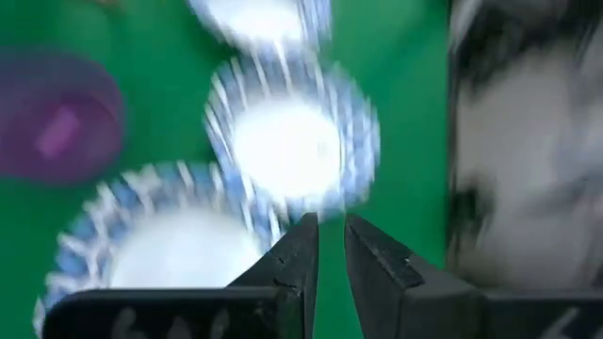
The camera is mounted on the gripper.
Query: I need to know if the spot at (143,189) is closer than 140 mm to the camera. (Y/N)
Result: N.
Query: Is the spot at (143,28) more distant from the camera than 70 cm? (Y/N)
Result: N.
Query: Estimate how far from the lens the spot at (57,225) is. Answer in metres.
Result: Its depth is about 0.251 m.
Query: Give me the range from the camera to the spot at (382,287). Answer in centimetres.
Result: The depth is 6.9 cm.
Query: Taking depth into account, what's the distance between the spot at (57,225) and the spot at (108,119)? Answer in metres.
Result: About 0.104 m apart.
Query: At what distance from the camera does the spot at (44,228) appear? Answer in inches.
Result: Looks like 9.8 in.
